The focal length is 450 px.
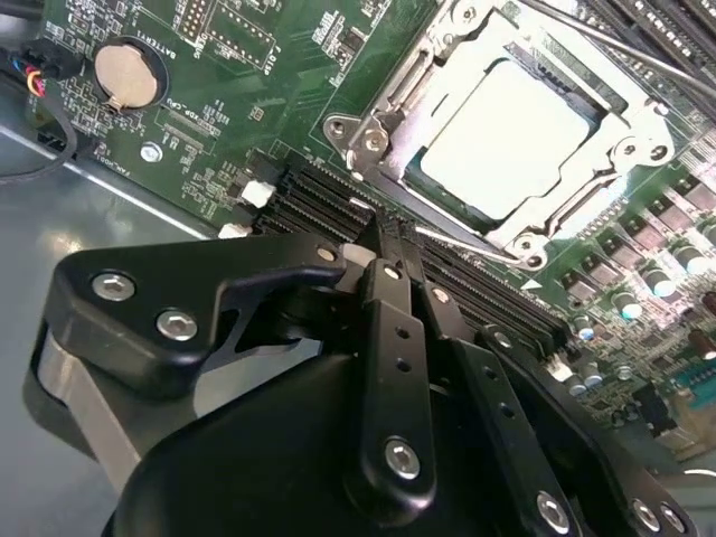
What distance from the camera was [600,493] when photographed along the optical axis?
8.1 cm

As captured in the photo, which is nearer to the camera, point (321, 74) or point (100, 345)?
point (100, 345)

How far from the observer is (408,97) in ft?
0.457

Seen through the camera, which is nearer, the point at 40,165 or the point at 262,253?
the point at 262,253

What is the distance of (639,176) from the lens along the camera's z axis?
15.4cm

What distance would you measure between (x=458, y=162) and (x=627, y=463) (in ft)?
0.321

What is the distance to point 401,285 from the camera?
11.6 cm

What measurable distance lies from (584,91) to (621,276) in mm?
82

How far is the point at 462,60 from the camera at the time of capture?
0.427 feet

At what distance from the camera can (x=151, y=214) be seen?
0.554 ft

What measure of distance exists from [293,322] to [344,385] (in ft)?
0.100

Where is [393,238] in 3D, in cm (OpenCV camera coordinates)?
(1.2, -0.9, 14.2)

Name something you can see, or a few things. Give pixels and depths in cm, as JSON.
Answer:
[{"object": "cpu cover", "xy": [559, 218], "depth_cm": 16.1}, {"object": "coin battery", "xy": [126, 69], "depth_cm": 14.0}]

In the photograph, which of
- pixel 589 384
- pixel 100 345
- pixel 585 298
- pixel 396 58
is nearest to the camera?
pixel 100 345

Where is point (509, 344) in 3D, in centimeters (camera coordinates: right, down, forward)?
(4.0, 2.0, 11.6)

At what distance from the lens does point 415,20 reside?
13.1 cm

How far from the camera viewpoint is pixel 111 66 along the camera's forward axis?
140 millimetres
